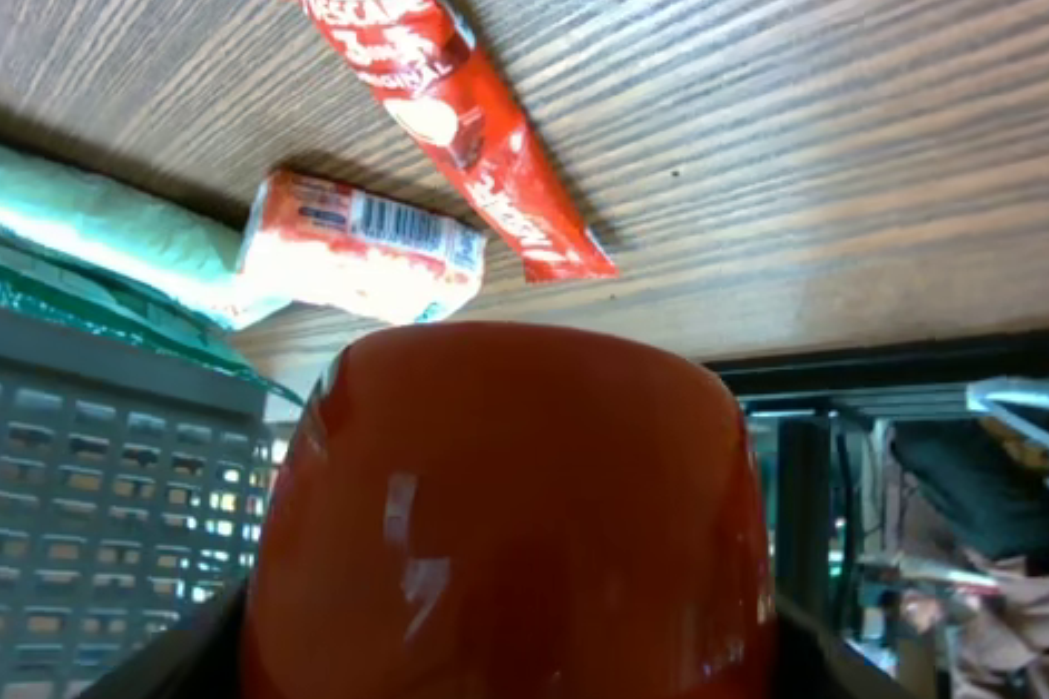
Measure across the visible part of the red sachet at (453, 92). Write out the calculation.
Real size ~ 2.4 cm
Edges: (409, 132), (487, 62)
Size in pixels = sqrt((487 - 409)**2 + (132 - 62)**2) = 105 px
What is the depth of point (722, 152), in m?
0.183
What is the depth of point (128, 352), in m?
0.526
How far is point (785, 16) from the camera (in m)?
0.137
